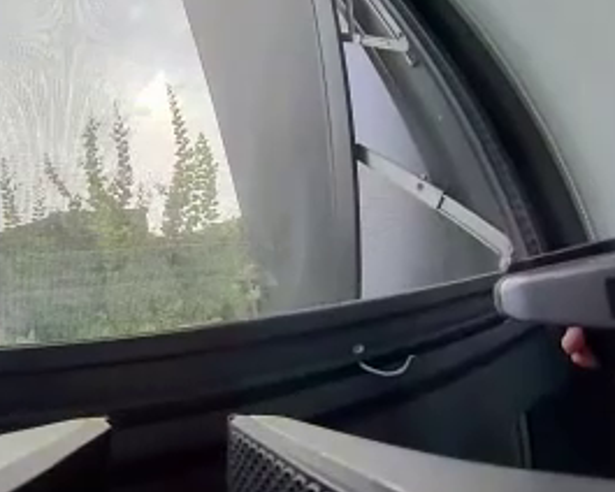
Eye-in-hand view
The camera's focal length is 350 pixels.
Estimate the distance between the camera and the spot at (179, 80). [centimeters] about 50 centimeters
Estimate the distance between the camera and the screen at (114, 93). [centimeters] about 44 centimeters
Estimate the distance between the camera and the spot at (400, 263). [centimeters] about 63 centimeters
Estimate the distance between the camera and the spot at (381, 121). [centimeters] about 63 centimeters
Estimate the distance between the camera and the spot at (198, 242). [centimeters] about 53 centimeters
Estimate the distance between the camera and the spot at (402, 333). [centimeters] about 25 centimeters
